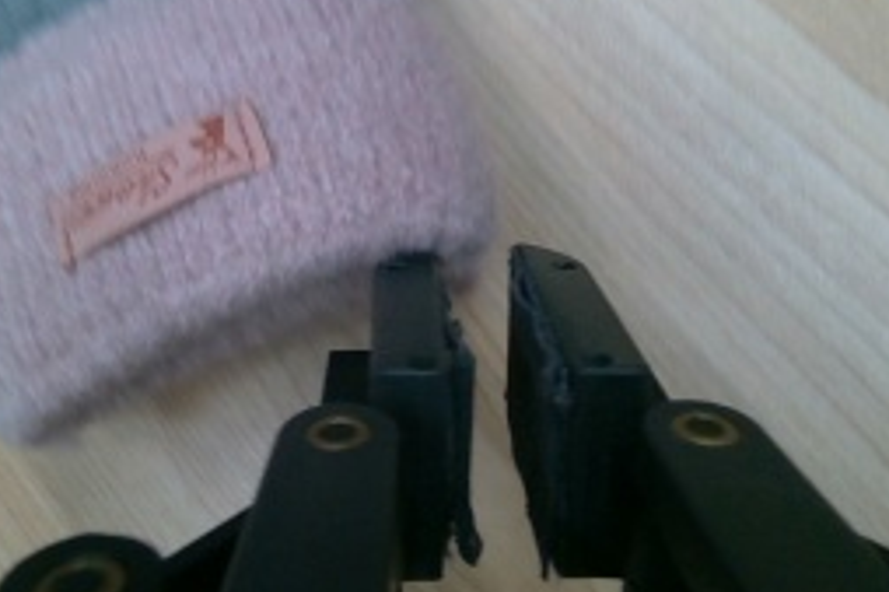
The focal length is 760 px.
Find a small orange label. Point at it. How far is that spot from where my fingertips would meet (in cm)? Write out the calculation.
Where the fingertips would meet: at (468, 299), depth ≈ 11.2 cm
Small orange label: at (159, 180), depth ≈ 10.3 cm
Forward = object depth - fingertip depth = 10.3 - 11.2 = -0.9 cm
Right of the fingertips ≈ -4.2 cm
Down from the fingertips ≈ -1.7 cm
Total distance = √(forward² + right² + down²) = √((-0.9)² + (-4.2)² + (-1.7)²) = 4.6 cm
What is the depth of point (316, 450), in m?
0.066
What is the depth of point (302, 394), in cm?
13.1
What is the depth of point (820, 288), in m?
0.128
